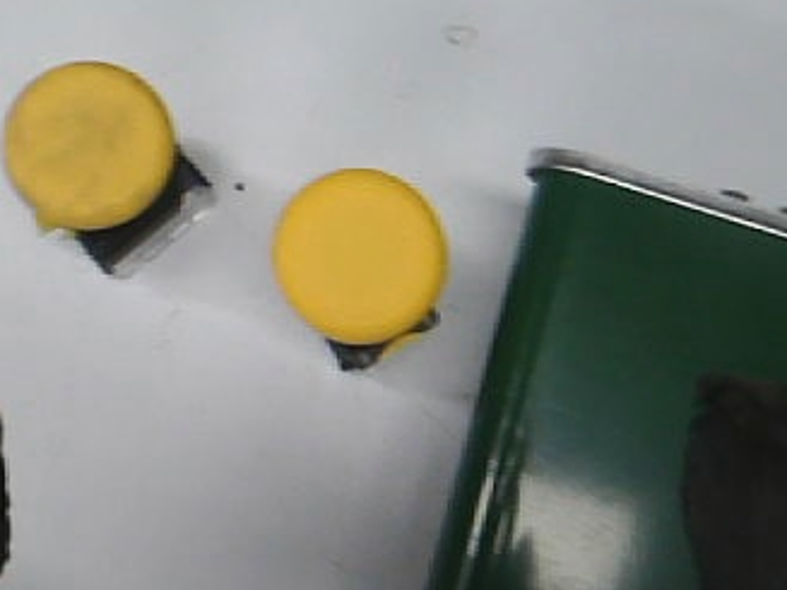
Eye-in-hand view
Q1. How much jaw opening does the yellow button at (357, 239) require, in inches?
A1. 1.4 inches

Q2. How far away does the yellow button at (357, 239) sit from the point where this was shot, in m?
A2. 0.256 metres

